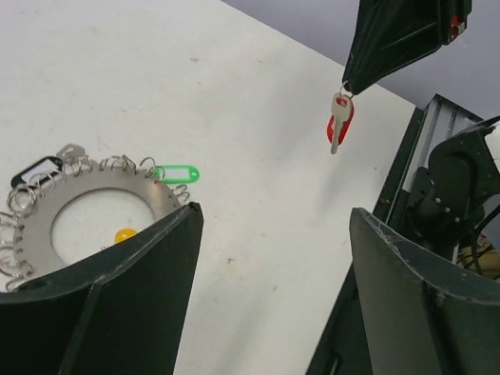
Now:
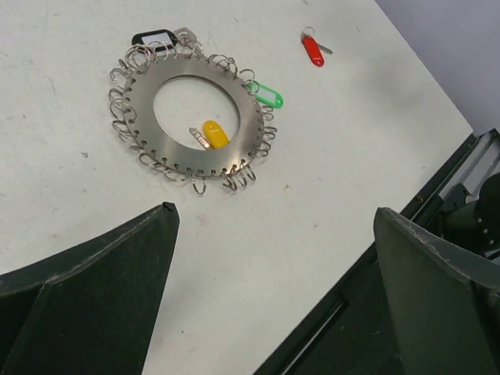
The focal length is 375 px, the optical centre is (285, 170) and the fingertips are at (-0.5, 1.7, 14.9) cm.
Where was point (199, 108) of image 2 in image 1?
[106, 222]
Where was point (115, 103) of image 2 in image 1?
[3, 263]
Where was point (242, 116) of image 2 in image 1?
[155, 209]
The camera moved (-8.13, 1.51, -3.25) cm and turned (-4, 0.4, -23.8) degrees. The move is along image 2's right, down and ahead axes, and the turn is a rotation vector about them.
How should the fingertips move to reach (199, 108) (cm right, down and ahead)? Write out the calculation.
In image 1: (106, 222)
Lens distortion: small
Corrected for the turn = (106, 222) rotated by (4, -0.4, 23.8) degrees = (102, 119)
Shift in x = 102 - 199 = -97 px
Pixels from centre = 102 - 285 = -183 px
Depth = (focal length * move right - pixels from centre * move ahead) / shift = (375 * (-8.13) - (-183) * (-3.25)) / (-97) = (-3048.75 - 594.75) / (-97) = -3643.5 / (-97) = 37.6 cm
Right of the camera = (x - centre x) * depth / focal length = (199 - 285) * 37.6 / 375 = -8.6 cm
Down from the camera = (y - centre y) * depth / focal length = (108 - 170) * 37.6 / 375 = -6.2 cm
From the fingertips = (right, down, depth) - fingertips = (-8.6, -6.2, 37.6) - (-0.5, 1.7, 14.9) = (-8.1, -7.9, 22.7) cm
Would closing now pinch that exact spot? no
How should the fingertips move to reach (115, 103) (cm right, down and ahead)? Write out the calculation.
In image 1: (3, 263)
Lens distortion: small
Corrected for the turn = (3, 263) rotated by (4, -0.4, 23.8) degrees = (-8, 115)
Shift in x = -8 - 115 = -123 px
Pixels from centre = -8 - 285 = -293 px
Depth = (focal length * move right - pixels from centre * move ahead) / shift = (375 * (-8.13) - (-293) * (-3.25)) / (-123) = (-3048.75 - 952.25) / (-123) = -4001 / (-123) = 32.5 cm
Right of the camera ≈ -14.9 cm
Down from the camera ≈ -5.9 cm
From the fingertips = (right, down, depth) - fingertips = (-14.9, -5.9, 32.5) - (-0.5, 1.7, 14.9) = (-14.4, -7.6, 17.6) cm
Would closing now pinch that exact spot? no
